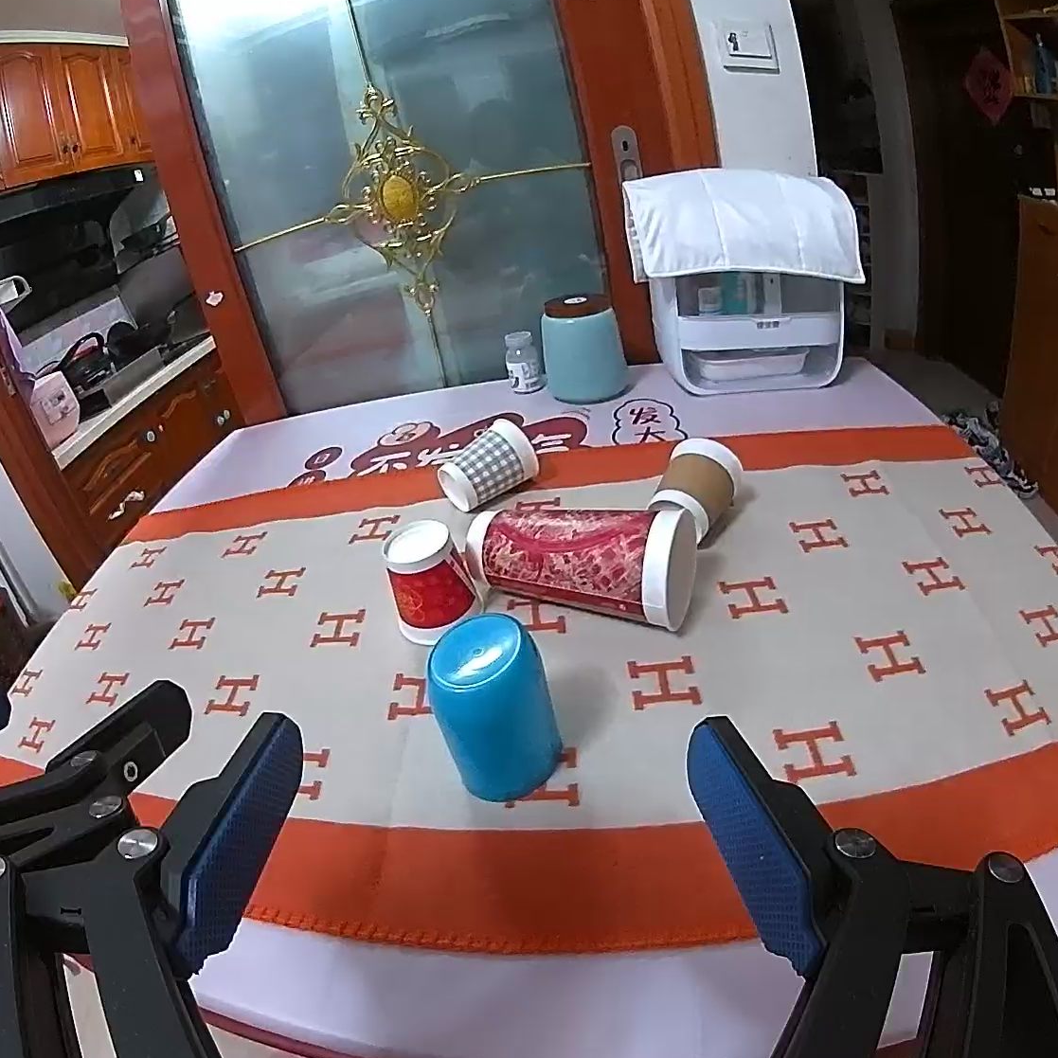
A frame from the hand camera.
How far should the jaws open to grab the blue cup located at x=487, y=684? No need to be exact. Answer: 62 mm
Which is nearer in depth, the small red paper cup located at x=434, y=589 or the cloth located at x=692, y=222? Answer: the small red paper cup
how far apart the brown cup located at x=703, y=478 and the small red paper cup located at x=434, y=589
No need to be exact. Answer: 244 mm
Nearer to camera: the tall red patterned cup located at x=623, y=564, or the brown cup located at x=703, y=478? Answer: the tall red patterned cup
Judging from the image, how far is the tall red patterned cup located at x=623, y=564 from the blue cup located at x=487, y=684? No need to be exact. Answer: 150 mm
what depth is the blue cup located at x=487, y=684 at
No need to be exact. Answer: 289 mm
